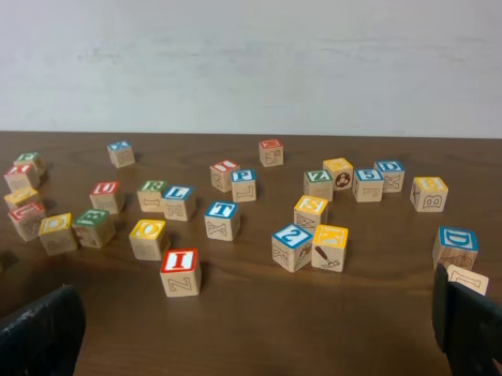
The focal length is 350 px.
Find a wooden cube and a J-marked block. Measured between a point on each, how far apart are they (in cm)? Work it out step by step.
Wooden cube: pixel (179, 272), depth ≈ 29.6 cm
J-marked block: pixel (329, 241), depth ≈ 31.8 cm
Offset in the image plane ≈ 13.4 cm
Depth offset = 31.8 - 29.6 = 2.2 cm
Distance = sqrt(offset in the image plane^2 + depth offset^2) = sqrt(13.4^2 + 2.2^2) = 13.6 cm
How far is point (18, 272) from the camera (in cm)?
35.1
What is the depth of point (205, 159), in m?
0.549
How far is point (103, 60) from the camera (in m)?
0.609
